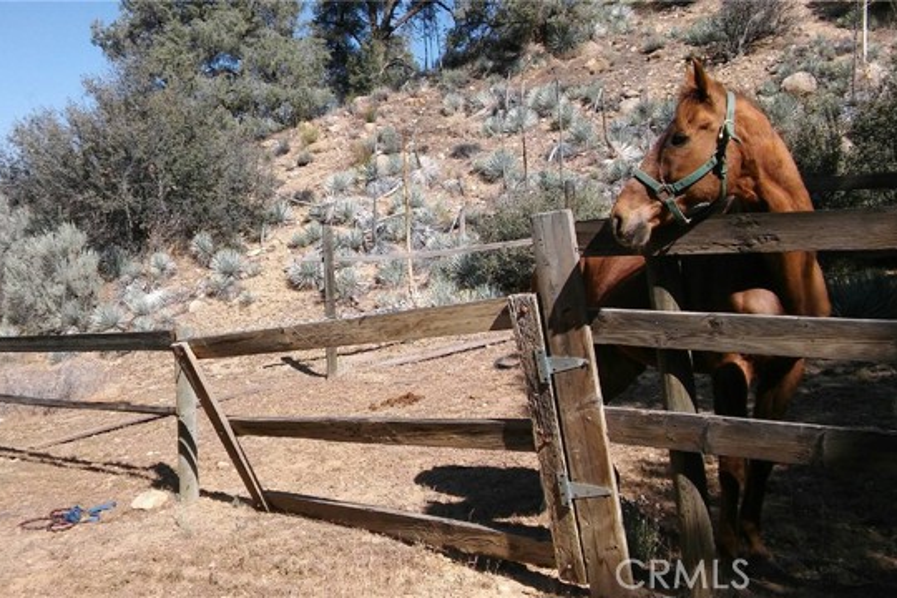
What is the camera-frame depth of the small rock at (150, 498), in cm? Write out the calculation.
Opposite edges: (130, 504), (170, 495)
Actual size across the line of sight ≈ 32.9 cm
Size in pixels = sqrt((170 - 130)^2 + (504 - 495)^2) = 41 px
Focal length ≈ 760 px
Depth = focal length * actual size / size in pixels = 760 * 32.9 / 41 = 609.9 cm
